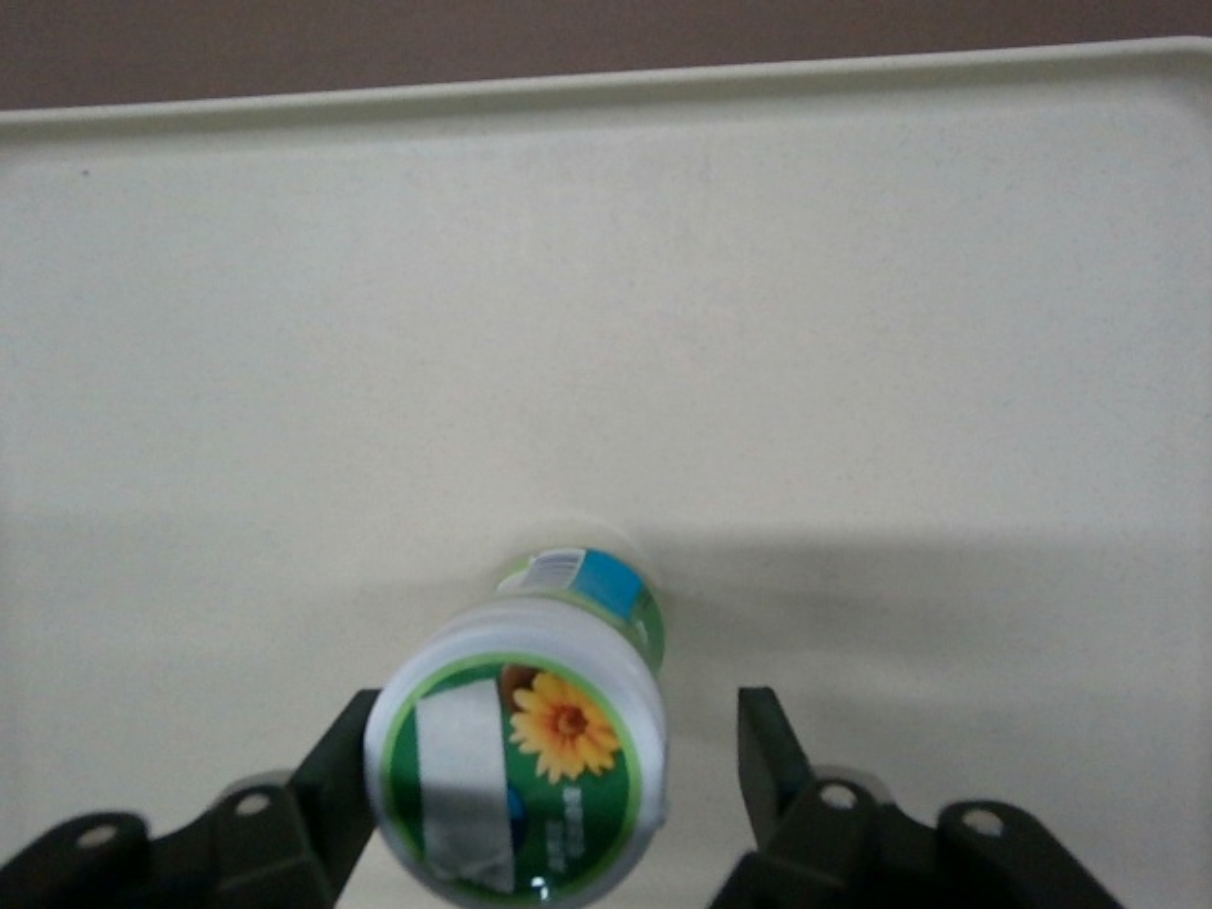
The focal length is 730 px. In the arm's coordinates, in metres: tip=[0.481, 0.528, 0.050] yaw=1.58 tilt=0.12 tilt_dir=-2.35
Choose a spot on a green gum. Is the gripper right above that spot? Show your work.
Green gum: at (529, 758)
Spot straight below the gripper: (569, 706)
Error right in the picture ≈ -0.002 m
Error up in the picture ≈ 0.004 m
Picture right, in the arm's axes = (cos(yaw), sin(yaw)) = (cos(1.58), sin(1.58)) = (-0.009, 1.000)
Picture up, in the arm's axes = (-sin(yaw), cos(yaw)) = (-1.000, -0.009)
Move = error right · picture right + error up · picture up = -0.002 · (-0.009, 1.000) + 0.004 · (-1.000, -0.009) = (-0.004, -0.002) m
New position = tip + move = (0.481, 0.528) + (-0.004, -0.002) = (0.477, 0.526) m
Length of the move = √((-0.004)² + (-0.002)²) = 0.004 m
Lined up (within 0.02 m)? 0.004 < 0.02, so yes
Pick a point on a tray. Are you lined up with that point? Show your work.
Tray: at (286, 379)
Spot straight below the gripper: (569, 706)
Error right in the picture ≈ -0.091 m
Error up in the picture ≈ 0.074 m
Picture right, in the arm's axes = (cos(yaw), sin(yaw)) = (cos(1.58), sin(1.58)) = (-0.009, 1.000)
Picture up, in the arm's axes = (-sin(yaw), cos(yaw)) = (-1.000, -0.009)
Move = error right · picture right + error up · picture up = -0.091 · (-0.009, 1.000) + 0.074 · (-1.000, -0.009) = (-0.073, -0.092) m
New position = tip + move = (0.481, 0.528) + (-0.073, -0.092) = (0.408, 0.436) m
Length of the move = √((-0.073)² + (-0.092)²) = 0.117 m
Lined up (within 0.02 m)? 0.117 ≥ 0.02, so no
